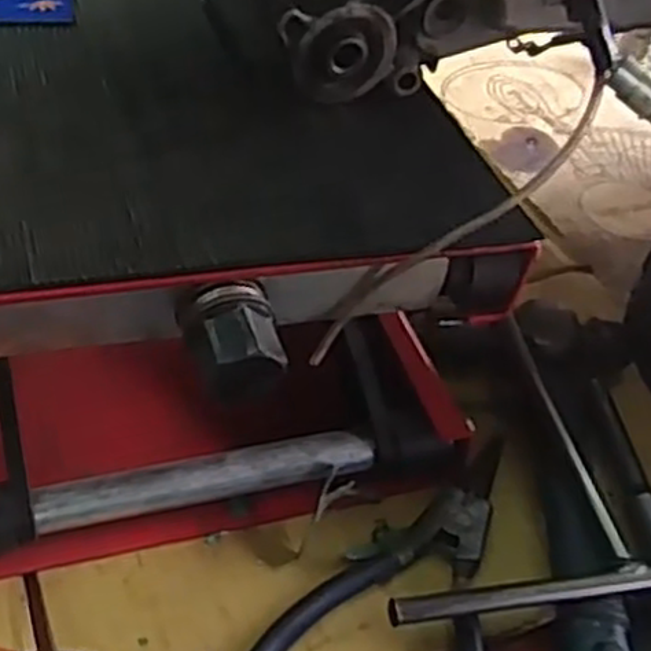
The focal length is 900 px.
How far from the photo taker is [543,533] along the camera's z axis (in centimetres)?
40.5

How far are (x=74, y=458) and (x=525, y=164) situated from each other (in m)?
0.36

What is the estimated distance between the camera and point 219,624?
368 millimetres

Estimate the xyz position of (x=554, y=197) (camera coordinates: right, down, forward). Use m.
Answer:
(0.140, -0.081, 0.593)

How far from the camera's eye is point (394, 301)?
327mm

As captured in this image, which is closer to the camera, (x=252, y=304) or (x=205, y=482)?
(x=252, y=304)

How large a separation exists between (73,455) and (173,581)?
73 mm

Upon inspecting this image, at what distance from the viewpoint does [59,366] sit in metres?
0.40

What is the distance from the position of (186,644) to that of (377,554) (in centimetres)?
8.8

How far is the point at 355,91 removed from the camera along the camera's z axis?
36.0 centimetres

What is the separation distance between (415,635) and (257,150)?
20.2cm

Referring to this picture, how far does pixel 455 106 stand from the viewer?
25.89 inches

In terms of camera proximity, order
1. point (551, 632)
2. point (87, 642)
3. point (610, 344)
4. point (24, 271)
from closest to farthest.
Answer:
1. point (24, 271)
2. point (87, 642)
3. point (551, 632)
4. point (610, 344)

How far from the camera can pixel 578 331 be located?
1.532ft

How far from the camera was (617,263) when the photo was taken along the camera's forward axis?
1.827 ft

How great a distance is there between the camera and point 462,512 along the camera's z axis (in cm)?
40.5

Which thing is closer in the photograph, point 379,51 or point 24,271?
point 24,271

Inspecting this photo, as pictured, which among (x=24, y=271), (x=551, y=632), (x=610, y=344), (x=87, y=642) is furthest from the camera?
(x=610, y=344)

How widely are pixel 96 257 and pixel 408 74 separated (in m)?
0.16

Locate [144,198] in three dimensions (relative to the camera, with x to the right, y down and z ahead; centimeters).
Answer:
(-6.2, -4.3, 30.3)

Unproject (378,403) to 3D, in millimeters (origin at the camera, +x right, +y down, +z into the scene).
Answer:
(22, 35, 412)

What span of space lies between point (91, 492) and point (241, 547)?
0.228 ft

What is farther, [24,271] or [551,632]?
[551,632]
